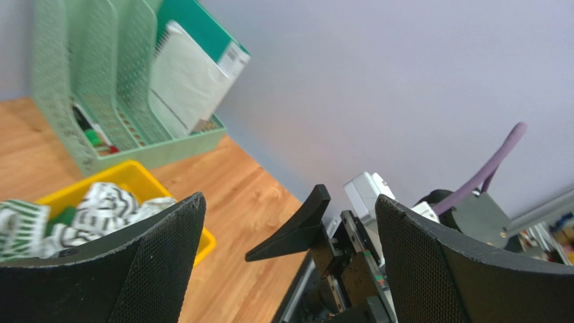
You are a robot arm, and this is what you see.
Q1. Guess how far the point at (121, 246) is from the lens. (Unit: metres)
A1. 0.08 m

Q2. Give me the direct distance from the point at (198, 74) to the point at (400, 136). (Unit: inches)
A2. 20 in

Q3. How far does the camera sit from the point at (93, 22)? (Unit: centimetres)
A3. 54 cm

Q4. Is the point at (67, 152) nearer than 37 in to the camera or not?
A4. yes

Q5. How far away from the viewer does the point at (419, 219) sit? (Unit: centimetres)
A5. 11 cm

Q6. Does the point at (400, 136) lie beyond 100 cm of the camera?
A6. no

